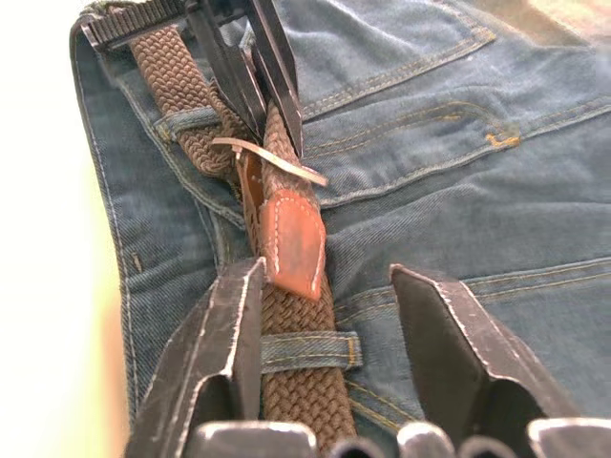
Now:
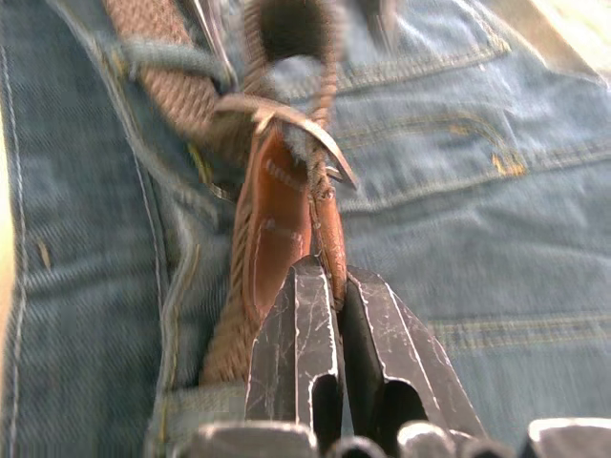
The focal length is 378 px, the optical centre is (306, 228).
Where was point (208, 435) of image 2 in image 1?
on the gripper
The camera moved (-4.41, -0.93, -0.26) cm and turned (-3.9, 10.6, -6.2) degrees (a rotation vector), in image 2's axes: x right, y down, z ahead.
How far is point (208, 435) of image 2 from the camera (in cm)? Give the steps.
In image 1: it moves with the camera, so can't triangulate
Depth ≈ 5.0 cm
